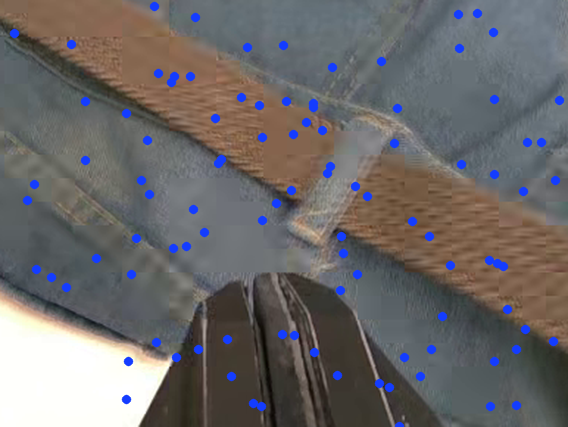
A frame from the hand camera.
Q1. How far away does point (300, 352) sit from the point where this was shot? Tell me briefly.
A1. Maybe 70 mm.

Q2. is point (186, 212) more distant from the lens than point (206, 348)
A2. Yes.

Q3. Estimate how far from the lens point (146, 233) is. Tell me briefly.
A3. 181 mm.

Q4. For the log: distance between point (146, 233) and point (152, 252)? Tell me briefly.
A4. approx 7 mm

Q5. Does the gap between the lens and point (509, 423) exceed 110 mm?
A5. Yes.

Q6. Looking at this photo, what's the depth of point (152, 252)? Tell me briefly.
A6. Approximately 178 mm.

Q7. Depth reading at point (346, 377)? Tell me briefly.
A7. Roughly 67 mm.

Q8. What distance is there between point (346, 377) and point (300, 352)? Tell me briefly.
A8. About 6 mm.

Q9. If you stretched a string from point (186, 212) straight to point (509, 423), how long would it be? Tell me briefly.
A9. About 116 mm apart.

